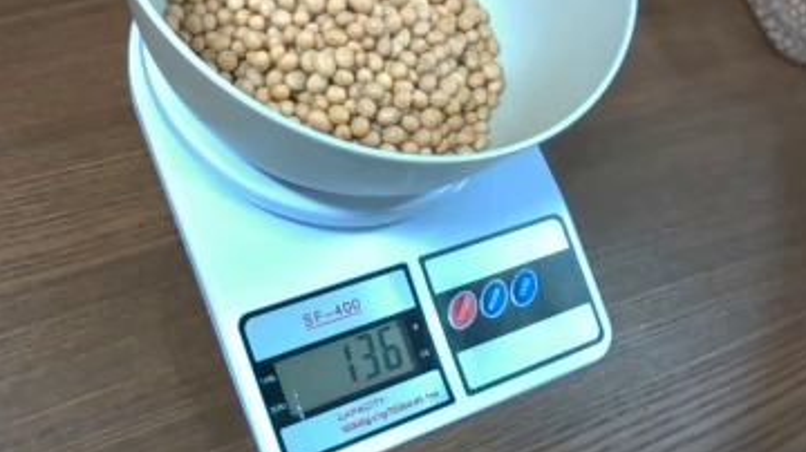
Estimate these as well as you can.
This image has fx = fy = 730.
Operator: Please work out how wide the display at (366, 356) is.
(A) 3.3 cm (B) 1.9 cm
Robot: B
